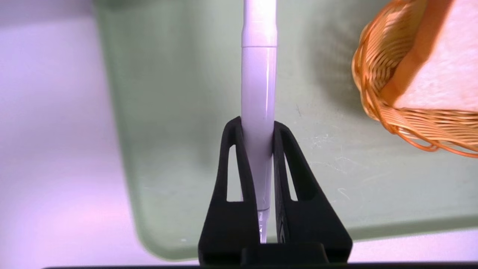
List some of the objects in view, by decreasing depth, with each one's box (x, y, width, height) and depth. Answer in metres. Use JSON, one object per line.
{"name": "green tray", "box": [95, 0, 383, 260], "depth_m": 0.209}
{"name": "wicker basket", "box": [352, 0, 126, 158], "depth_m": 0.182}
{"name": "bread slice", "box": [380, 0, 98, 112], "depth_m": 0.160}

